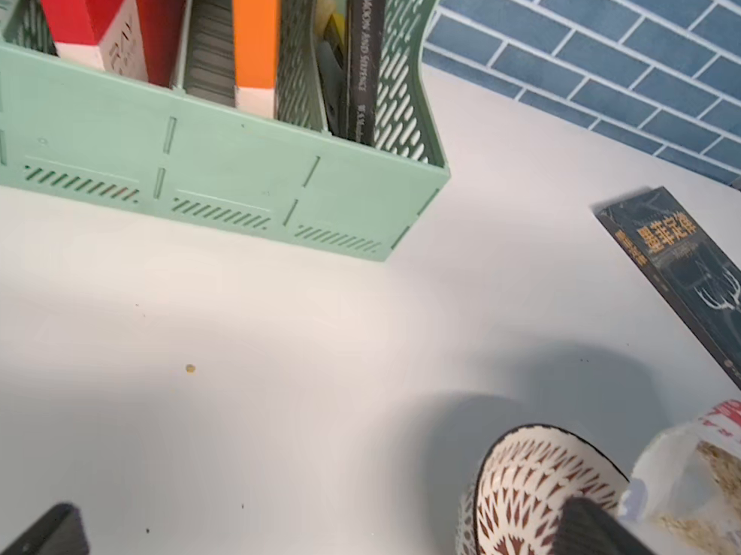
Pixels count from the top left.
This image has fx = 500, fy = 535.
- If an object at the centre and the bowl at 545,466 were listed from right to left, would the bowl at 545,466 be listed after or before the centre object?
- Before.
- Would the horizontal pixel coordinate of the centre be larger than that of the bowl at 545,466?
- No.
